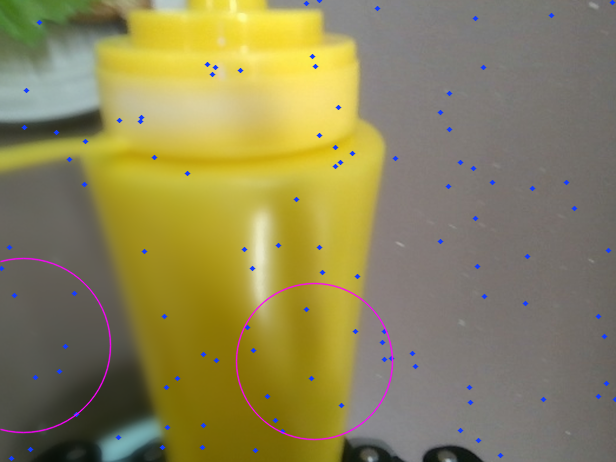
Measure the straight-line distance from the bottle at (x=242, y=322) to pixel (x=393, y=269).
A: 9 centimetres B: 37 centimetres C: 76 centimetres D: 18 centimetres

D: 18 centimetres

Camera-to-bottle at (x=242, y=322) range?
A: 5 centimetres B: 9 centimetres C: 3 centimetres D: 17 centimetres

B: 9 centimetres

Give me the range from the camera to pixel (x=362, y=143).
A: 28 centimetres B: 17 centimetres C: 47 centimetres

B: 17 centimetres

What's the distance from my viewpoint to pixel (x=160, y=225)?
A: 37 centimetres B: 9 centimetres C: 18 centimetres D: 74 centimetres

B: 9 centimetres

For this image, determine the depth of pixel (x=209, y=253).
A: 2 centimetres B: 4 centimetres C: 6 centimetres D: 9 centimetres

D: 9 centimetres

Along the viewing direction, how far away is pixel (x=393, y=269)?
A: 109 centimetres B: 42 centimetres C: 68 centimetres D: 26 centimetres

D: 26 centimetres

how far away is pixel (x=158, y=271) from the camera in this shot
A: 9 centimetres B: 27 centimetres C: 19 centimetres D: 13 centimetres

A: 9 centimetres

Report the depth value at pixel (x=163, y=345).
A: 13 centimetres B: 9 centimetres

B: 9 centimetres

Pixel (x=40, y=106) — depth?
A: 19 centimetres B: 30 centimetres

A: 19 centimetres

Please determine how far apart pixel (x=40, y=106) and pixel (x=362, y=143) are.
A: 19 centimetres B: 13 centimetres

B: 13 centimetres

